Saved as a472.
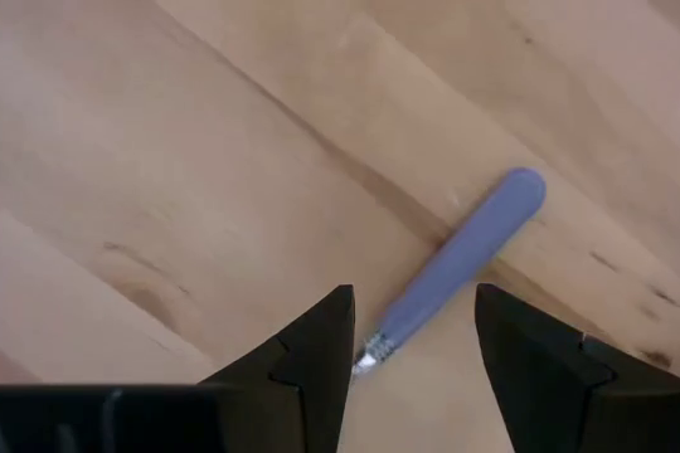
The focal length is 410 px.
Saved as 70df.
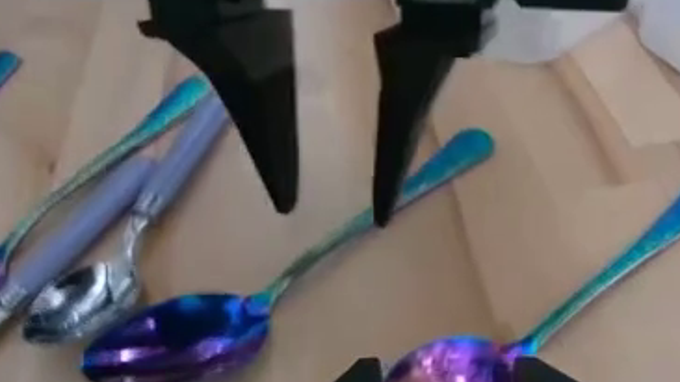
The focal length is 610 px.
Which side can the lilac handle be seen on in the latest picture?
left

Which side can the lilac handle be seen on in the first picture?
right

